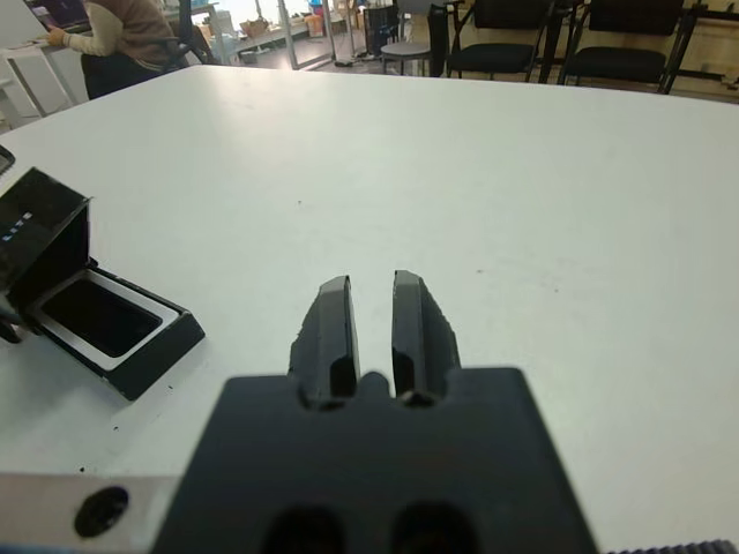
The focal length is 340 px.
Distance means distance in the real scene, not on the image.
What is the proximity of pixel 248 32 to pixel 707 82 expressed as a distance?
371.5cm

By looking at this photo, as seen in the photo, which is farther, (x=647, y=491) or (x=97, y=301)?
(x=97, y=301)

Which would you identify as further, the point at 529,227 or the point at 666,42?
the point at 666,42

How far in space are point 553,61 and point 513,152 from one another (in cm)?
220.4

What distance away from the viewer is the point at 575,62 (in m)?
1.802

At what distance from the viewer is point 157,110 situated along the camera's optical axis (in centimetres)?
55.9

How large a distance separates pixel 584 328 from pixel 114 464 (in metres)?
0.237

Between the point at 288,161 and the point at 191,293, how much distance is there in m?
0.203

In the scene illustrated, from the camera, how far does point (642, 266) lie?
0.212 m

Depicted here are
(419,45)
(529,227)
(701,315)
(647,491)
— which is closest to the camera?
(647,491)

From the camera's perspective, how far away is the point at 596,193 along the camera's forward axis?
0.896ft

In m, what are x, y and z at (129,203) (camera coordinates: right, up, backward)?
(-0.244, 0.090, -0.330)

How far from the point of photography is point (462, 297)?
20.6cm

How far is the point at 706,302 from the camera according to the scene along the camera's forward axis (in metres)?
0.188

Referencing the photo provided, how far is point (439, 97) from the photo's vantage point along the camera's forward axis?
1.556 ft

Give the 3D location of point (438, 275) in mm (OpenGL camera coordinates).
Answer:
(37, 14, -222)

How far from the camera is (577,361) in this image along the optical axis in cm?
16.9

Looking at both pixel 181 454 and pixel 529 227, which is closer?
pixel 181 454

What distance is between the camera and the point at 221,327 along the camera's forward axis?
205 millimetres

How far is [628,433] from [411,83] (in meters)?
0.553

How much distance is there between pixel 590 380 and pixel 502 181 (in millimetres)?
196

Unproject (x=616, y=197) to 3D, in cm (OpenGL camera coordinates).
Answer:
(18.3, 7.7, -26.7)

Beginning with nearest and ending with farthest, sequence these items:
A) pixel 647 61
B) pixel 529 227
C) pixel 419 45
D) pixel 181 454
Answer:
pixel 181 454, pixel 529 227, pixel 647 61, pixel 419 45
